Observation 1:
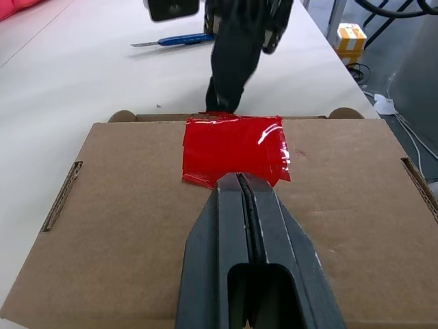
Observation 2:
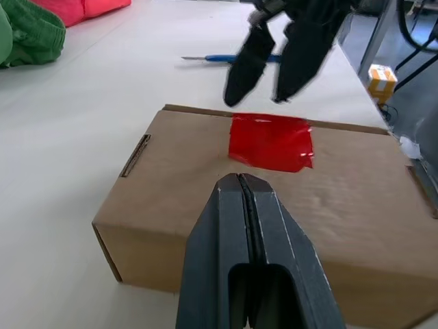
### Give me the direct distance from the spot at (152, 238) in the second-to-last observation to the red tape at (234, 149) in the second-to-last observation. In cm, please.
5.3

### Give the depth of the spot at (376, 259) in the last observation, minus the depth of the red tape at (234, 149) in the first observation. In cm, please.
-3.1

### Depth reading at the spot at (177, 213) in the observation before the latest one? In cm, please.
10.7

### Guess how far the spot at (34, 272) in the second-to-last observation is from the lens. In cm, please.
9.4

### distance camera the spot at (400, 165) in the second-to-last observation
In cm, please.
12.2

